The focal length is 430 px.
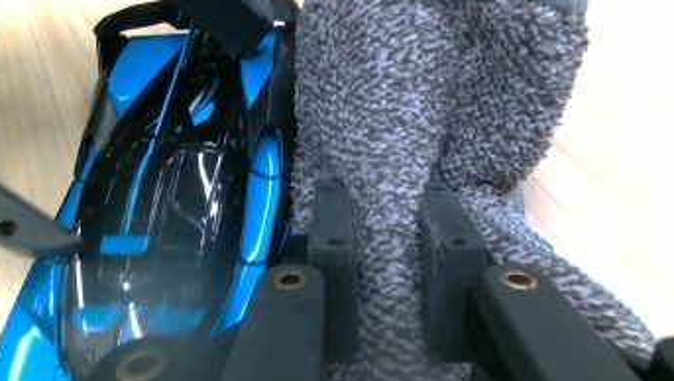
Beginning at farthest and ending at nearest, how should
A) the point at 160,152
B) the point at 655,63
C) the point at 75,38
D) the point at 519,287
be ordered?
the point at 75,38 > the point at 655,63 > the point at 160,152 > the point at 519,287

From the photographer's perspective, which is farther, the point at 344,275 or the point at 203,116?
the point at 203,116

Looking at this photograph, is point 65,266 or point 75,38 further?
point 75,38

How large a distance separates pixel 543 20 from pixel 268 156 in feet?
0.216

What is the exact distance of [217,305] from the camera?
9.6cm

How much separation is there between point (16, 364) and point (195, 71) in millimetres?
85

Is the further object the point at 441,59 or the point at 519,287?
the point at 441,59

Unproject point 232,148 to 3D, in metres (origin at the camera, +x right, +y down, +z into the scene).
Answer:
(-0.027, -0.011, 0.113)

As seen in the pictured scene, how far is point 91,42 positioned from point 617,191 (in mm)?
210

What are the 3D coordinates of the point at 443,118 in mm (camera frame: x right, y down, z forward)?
(22, -15, 88)

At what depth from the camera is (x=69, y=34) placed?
7.48 inches

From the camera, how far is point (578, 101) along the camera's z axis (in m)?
0.141

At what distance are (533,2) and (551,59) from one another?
12 mm

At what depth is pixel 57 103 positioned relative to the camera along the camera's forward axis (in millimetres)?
169

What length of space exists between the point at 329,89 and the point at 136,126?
0.200 feet

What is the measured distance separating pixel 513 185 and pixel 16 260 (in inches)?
5.90

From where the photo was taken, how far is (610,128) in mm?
135

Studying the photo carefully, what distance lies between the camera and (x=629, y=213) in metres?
0.121

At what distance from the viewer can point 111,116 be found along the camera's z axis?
0.122 metres

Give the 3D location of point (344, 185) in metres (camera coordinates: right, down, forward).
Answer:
(0.002, -0.001, 0.085)

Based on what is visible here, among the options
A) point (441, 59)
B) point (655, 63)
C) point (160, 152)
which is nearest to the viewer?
point (441, 59)

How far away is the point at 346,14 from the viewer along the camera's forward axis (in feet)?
0.288

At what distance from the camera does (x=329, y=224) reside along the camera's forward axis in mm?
71
